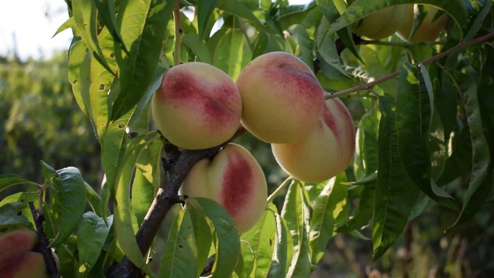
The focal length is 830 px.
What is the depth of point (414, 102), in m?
0.626
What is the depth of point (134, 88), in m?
0.557
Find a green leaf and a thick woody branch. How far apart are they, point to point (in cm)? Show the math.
Green leaf: at (389, 185), depth ≈ 64.6 cm
Thick woody branch: at (164, 201), depth ≈ 63.5 cm
Difference across the image ≈ 17.5 cm
Depth difference = 64.6 − 63.5 = 1.1 cm
Distance = √(difference across the image² + depth difference²) = √(17.5² + 1.1²) = 17.5 cm
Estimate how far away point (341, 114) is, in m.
0.710
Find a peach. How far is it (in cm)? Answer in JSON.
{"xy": [279, 98], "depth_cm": 62.8}
